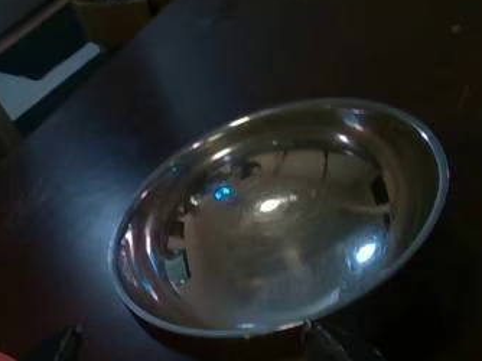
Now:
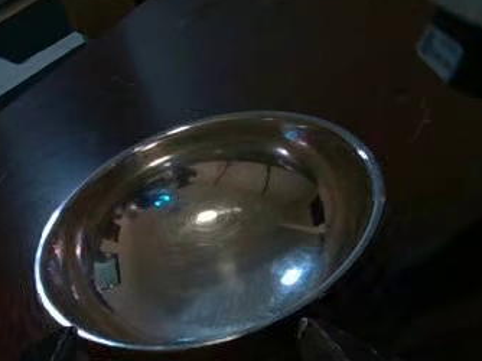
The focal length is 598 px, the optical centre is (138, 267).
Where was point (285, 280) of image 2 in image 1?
[352, 262]
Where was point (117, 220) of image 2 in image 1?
[181, 217]
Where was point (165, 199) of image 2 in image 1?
[225, 193]
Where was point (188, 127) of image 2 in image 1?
[240, 122]
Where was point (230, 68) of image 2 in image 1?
[260, 62]
